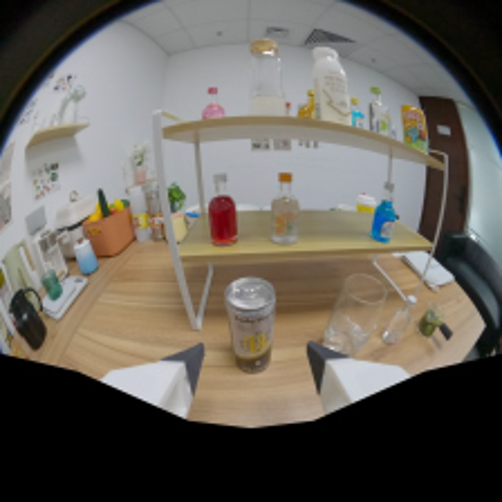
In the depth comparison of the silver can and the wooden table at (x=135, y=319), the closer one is the silver can.
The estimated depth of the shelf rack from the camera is 0.279 m.
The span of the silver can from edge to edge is 0.047 m.
